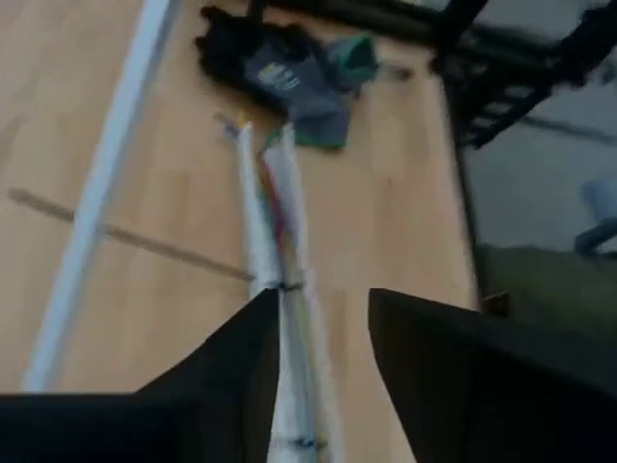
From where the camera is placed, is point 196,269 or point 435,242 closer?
point 196,269

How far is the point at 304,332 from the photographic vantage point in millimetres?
387

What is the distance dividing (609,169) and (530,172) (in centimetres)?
46.9

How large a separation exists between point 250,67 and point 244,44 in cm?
2.6

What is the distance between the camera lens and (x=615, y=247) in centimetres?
106.5

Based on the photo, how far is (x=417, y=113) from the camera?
0.568 metres

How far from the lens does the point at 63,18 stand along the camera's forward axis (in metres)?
0.458

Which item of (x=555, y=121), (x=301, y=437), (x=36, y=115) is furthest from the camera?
(x=555, y=121)

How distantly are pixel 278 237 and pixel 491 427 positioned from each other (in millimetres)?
370

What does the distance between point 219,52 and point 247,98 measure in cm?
5.9

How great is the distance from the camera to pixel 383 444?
36.6 cm

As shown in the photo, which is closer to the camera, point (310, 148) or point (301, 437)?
point (301, 437)

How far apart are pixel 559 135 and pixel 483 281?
5.628ft

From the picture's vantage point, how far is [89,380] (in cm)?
32.1

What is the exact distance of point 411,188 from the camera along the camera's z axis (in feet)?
1.672

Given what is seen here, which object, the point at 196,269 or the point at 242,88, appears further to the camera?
the point at 242,88

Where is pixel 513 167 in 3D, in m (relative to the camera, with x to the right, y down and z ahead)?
(0.810, -0.253, 1.679)

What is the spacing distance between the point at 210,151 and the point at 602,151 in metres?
2.053

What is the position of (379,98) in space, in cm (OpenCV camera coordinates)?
(9.4, -17.7, 55.8)

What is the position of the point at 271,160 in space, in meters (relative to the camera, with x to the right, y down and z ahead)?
(-0.042, -0.080, 0.466)

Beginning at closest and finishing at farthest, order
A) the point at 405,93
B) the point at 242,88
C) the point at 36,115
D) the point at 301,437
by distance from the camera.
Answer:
the point at 301,437
the point at 36,115
the point at 242,88
the point at 405,93

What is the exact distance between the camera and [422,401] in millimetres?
83

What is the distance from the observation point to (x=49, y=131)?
15.72 inches
